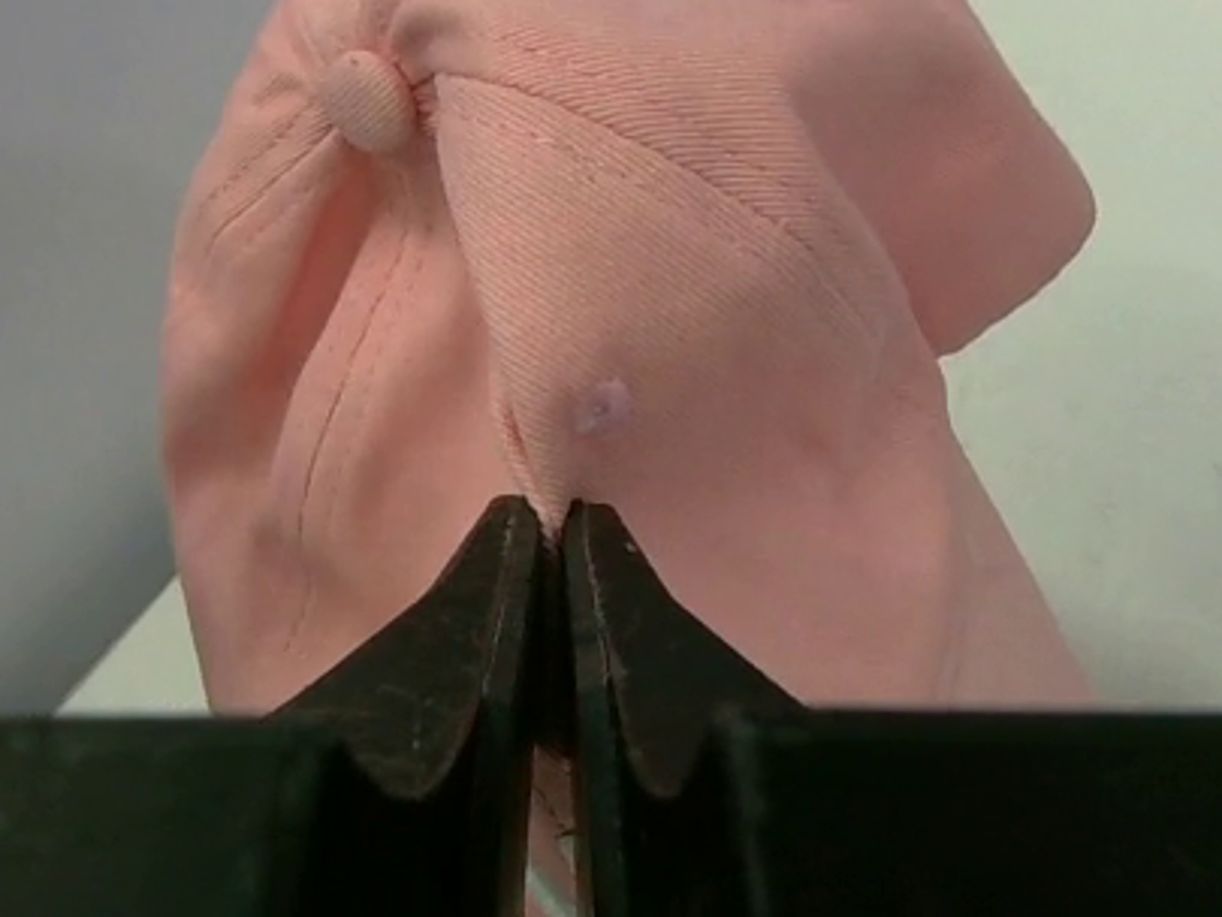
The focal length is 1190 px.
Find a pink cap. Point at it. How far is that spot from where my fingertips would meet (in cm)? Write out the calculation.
Where the fingertips would meet: pixel (531, 508), depth ≈ 14.9 cm
Pink cap: pixel (617, 179), depth ≈ 13.6 cm
Ahead = object depth − fingertip depth = 13.6 − 14.9 = -1.3 cm
Right of the fingertips ≈ 1.0 cm
Down from the fingertips ≈ -3.9 cm
Straight-line distance = √(ahead² + right² + down²) = √((-1.3)² + 1.0² + (-3.9)²) = 4.2 cm
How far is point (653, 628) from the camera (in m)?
0.10
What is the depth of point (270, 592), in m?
0.18
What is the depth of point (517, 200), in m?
0.14
